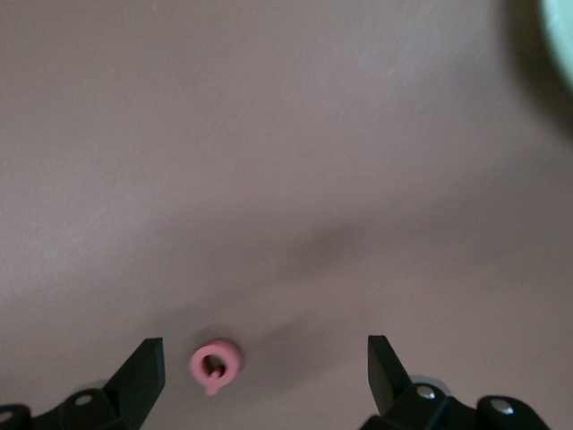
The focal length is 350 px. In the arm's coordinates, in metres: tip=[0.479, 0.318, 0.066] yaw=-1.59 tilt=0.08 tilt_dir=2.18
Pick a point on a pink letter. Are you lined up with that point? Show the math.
Pink letter: at (216, 364)
Spot straight below the gripper: (277, 288)
Gap right in the image ≈ -0.046 m
Gap up in the image ≈ -0.058 m
Image right, in the arm's axes = (cos(yaw), sin(yaw)) = (cos(-1.59), sin(-1.59)) = (-0.019, -1.000)
Image up, in the arm's axes = (-sin(yaw), cos(yaw)) = (1.000, -0.019)
Move = gap right × image right + gap up × image up = -0.046 × (-0.019, -1.000) + (-0.058) × (1.000, -0.019) = (-0.057, 0.047) m
Goal = tip + move = (0.479, 0.318) + (-0.057, 0.047) = (0.422, 0.365) m
Length of the move = √((-0.057)² + 0.047²) = 0.074 m
Lined up (within 0.02 m)? 0.074 ≥ 0.02, so no
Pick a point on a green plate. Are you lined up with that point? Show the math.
Green plate: at (557, 32)
Spot straight below the gripper: (277, 288)
Gap right in the image ≈ 0.149 m
Gap up in the image ≈ 0.147 m
Image right, in the arm's axes = (cos(yaw), sin(yaw)) = (cos(-1.59), sin(-1.59)) = (-0.019, -1.000)
Image up, in the arm's axes = (-sin(yaw), cos(yaw)) = (1.000, -0.019)
Move = gap right × image right + gap up × image up = 0.149 × (-0.019, -1.000) + 0.147 × (1.000, -0.019) = (0.144, -0.152) m
Goal = tip + move = (0.479, 0.318) + (0.144, -0.152) = (0.623, 0.166) m
Length of the move = √(0.144² + (-0.152)²) = 0.209 m
Lined up (within 0.02 m)? 0.209 ≥ 0.02, so no
